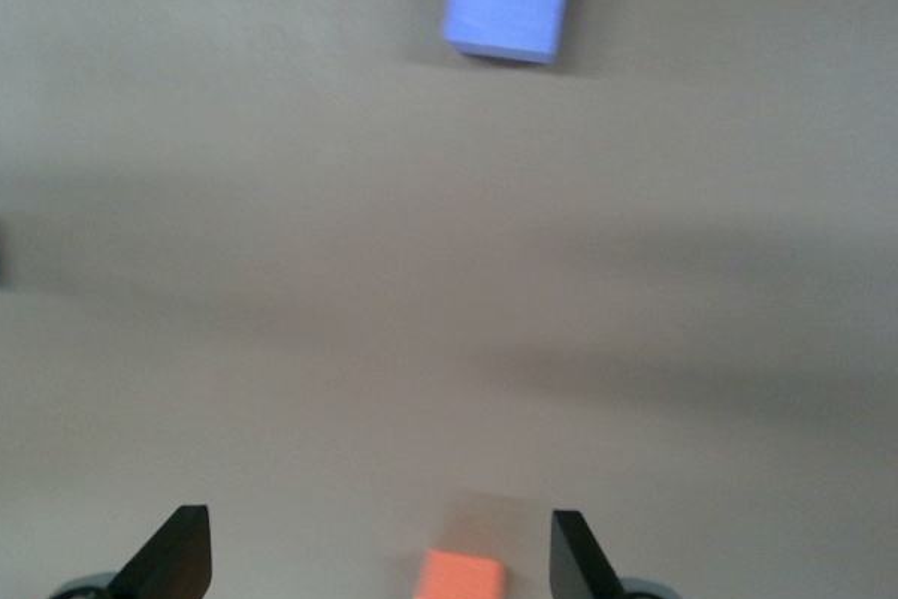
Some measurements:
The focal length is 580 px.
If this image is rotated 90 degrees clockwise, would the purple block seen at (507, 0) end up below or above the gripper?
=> Below.
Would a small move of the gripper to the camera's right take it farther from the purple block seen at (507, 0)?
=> No.
